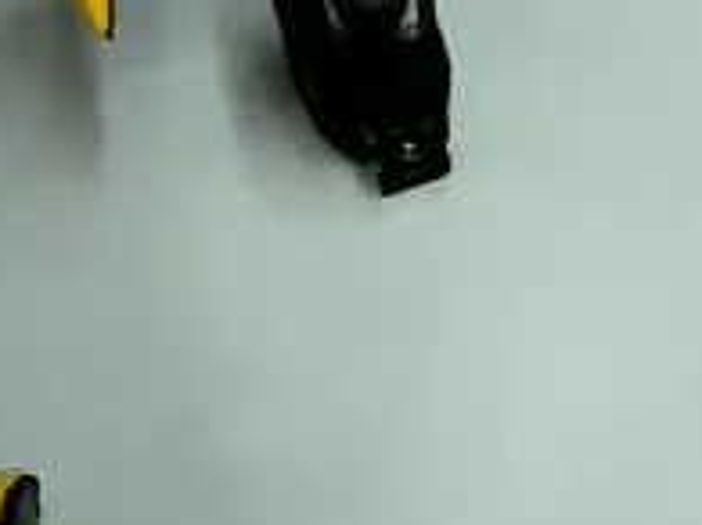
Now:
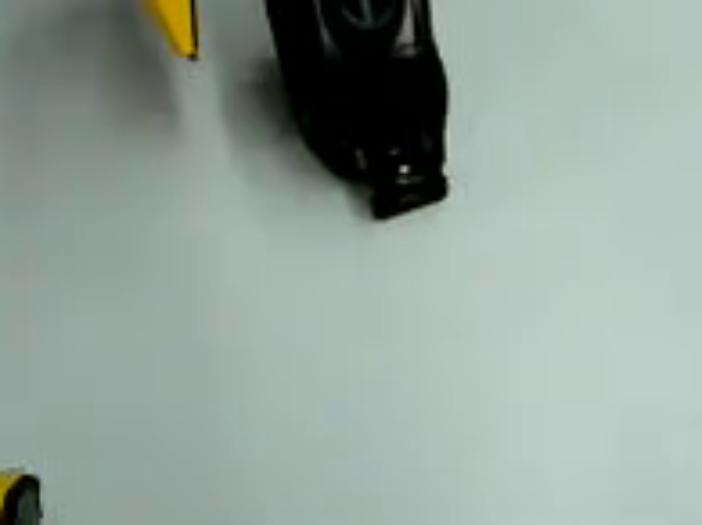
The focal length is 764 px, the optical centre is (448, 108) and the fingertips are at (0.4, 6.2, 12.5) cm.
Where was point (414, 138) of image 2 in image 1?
[418, 117]
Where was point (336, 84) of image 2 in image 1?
[343, 64]
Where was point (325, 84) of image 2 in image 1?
[332, 64]
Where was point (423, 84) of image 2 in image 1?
[426, 64]
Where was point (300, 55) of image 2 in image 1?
[306, 36]
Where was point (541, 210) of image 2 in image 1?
[539, 192]
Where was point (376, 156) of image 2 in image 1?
[382, 134]
